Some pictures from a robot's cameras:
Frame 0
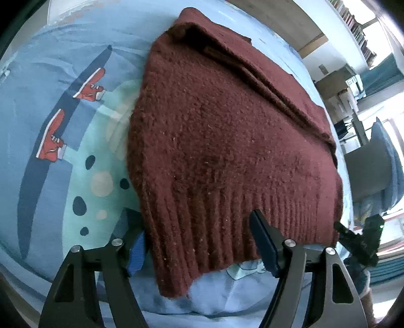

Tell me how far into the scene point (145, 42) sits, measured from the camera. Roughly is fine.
around 6 inches
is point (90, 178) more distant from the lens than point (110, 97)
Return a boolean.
false
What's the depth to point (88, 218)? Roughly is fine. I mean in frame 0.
around 3 inches
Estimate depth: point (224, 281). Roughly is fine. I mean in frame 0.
around 5 inches
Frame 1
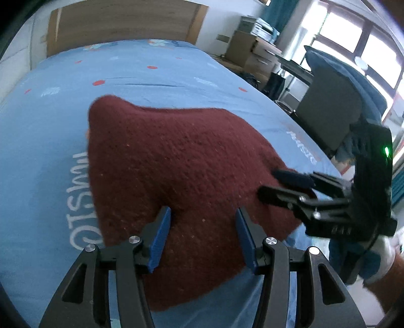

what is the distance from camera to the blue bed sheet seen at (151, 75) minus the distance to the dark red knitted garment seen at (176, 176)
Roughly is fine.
around 13 inches
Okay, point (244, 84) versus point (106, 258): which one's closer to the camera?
point (106, 258)
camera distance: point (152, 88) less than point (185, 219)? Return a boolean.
false
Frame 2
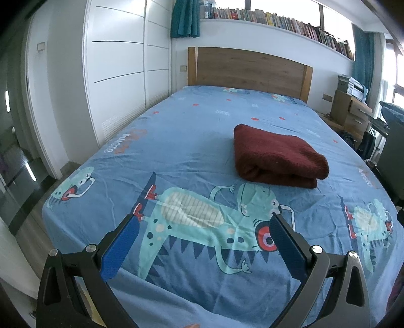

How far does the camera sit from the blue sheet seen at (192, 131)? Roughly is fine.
around 21 inches
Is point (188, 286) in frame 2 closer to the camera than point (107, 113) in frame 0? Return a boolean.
false
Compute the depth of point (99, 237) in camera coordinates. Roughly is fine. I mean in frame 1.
around 5 inches
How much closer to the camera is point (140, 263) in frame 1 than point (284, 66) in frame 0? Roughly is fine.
17 inches
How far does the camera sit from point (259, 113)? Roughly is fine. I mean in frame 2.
around 32 inches
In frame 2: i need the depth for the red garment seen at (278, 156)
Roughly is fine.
around 12 inches
